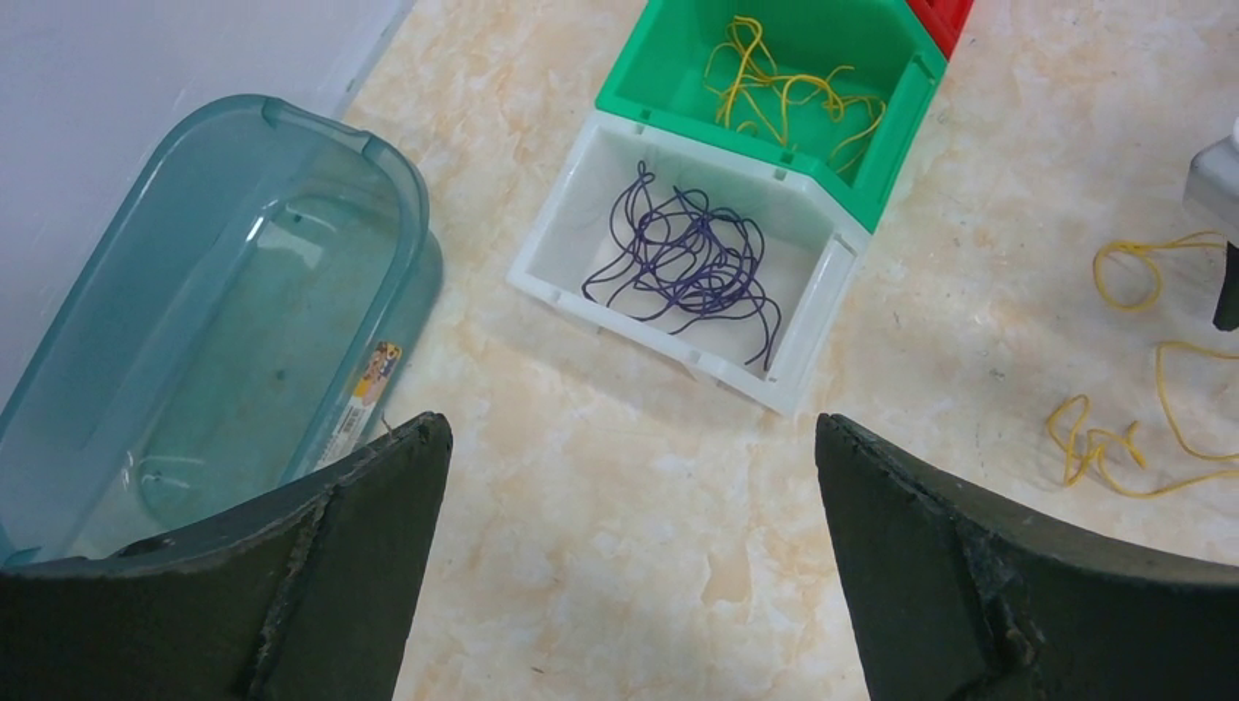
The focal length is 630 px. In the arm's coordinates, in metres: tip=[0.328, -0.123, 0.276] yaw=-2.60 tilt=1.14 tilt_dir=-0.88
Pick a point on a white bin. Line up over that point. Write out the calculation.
White bin: at (814, 234)
Going straight down, the gripper lands at: (758, 482)
Error right in the image ~ 0.044 m
Error up in the image ~ 0.144 m
Image right, in the arm's axes = (cos(yaw), sin(yaw)) = (cos(-2.60), sin(-2.60)) = (-0.857, -0.516)
Image up, in the arm's axes = (-sin(yaw), cos(yaw)) = (0.516, -0.857)
Move = error right * image right + error up * image up = 0.044 * (-0.857, -0.516) + 0.144 * (0.516, -0.857) = (0.037, -0.146) m
Goal = tip + move = (0.328, -0.123) + (0.037, -0.146) = (0.365, -0.269) m
Length of the move = sqrt(0.037**2 + (-0.146)**2) = 0.151 m
Lined up before moving (within 0.02 m)? 0.151 >= 0.02, so no
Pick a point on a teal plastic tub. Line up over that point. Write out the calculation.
Teal plastic tub: at (867, 35)
Going straight down, the gripper lands at: (758, 482)
Error right in the image ~ 0.084 m
Error up in the image ~ 0.263 m
Image right, in the arm's axes = (cos(yaw), sin(yaw)) = (cos(-2.60), sin(-2.60)) = (-0.857, -0.516)
Image up, in the arm's axes = (-sin(yaw), cos(yaw)) = (0.516, -0.857)
Move = error right * image right + error up * image up = 0.084 * (-0.857, -0.516) + 0.263 * (0.516, -0.857) = (0.064, -0.269) m
Goal = tip + move = (0.328, -0.123) + (0.064, -0.269) = (0.392, -0.392) m
Length of the move = sqrt(0.064**2 + (-0.269)**2) = 0.277 m
Lined up before moving (within 0.02 m)? 0.277 >= 0.02, so no
